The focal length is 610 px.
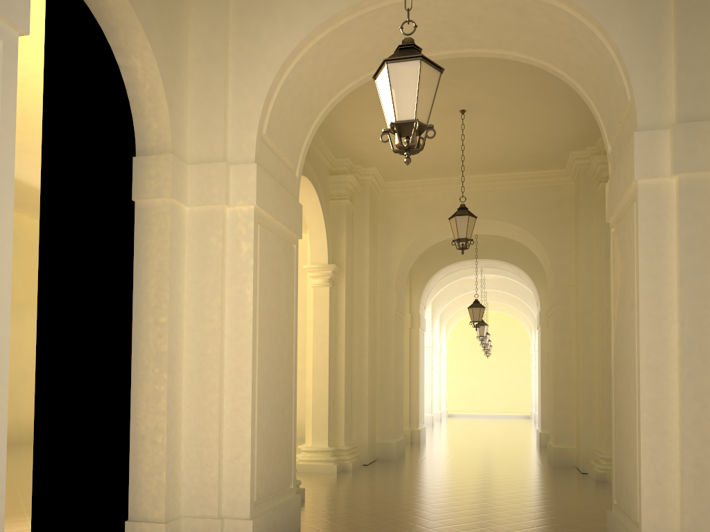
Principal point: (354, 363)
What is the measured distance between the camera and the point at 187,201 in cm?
618

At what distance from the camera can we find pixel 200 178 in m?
6.16

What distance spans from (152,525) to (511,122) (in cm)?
933

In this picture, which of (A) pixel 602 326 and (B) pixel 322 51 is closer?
(B) pixel 322 51

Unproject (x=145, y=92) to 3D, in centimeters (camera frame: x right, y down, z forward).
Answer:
(-203, -261, 586)

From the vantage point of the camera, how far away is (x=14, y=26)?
3.09 m

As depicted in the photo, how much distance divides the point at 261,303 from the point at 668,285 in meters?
3.84

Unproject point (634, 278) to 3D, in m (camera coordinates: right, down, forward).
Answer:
(2.51, -0.76, 5.45)

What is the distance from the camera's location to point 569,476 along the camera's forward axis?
11888 millimetres

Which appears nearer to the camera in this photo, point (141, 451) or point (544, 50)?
point (141, 451)

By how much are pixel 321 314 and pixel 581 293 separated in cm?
538

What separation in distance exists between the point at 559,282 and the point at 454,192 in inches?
126

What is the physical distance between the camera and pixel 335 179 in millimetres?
12866

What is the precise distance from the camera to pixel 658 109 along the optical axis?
17.4 ft

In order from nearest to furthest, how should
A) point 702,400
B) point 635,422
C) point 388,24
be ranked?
point 702,400 → point 635,422 → point 388,24

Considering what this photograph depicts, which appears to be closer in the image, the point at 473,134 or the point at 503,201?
the point at 473,134

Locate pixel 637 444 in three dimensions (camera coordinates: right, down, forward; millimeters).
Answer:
(2503, 723, 5379)

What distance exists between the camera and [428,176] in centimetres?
1403

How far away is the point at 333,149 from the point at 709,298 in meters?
9.00

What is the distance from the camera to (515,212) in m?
13.9

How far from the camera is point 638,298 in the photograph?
529 centimetres

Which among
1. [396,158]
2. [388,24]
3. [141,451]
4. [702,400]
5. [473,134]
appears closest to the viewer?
[702,400]

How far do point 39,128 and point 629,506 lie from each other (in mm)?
12123
